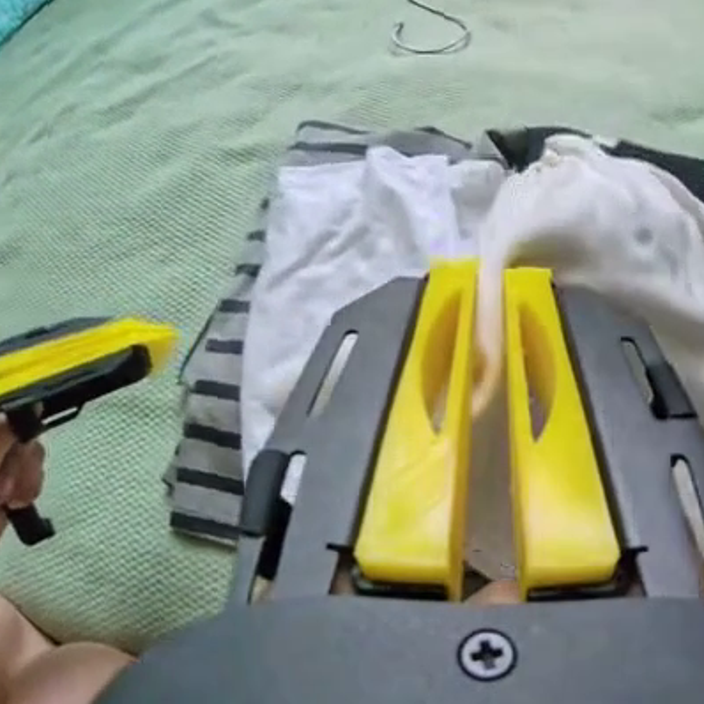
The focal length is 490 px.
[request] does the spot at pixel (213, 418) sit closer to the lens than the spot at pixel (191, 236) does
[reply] Yes
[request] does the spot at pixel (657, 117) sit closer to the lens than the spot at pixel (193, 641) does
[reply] No
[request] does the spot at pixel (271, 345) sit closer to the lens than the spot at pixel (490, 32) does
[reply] Yes
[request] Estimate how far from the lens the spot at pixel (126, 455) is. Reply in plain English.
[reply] Relative to the camera, the spot at pixel (126, 455) sits at a depth of 40.1 cm.
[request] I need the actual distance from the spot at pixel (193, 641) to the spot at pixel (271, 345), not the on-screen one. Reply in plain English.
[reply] Going straight from the spot at pixel (193, 641) to the spot at pixel (271, 345) covers 30.7 cm.
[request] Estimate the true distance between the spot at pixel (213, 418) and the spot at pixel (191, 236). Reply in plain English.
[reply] The Euclidean distance from the spot at pixel (213, 418) to the spot at pixel (191, 236) measures 19.8 cm.
